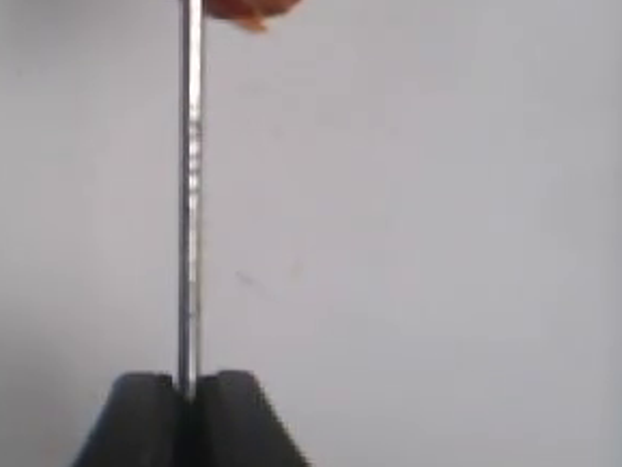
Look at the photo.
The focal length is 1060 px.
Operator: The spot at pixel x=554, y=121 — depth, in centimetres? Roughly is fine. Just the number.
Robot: 14
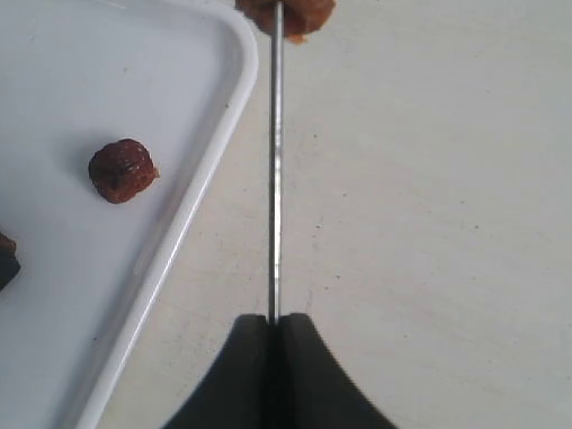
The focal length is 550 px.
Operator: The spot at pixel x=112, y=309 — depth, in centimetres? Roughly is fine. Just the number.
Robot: 23
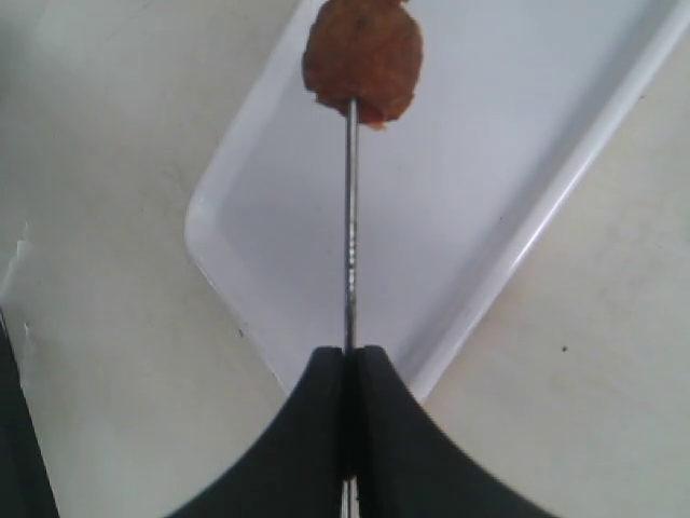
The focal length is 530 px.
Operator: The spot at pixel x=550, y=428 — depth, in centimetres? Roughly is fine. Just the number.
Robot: 16
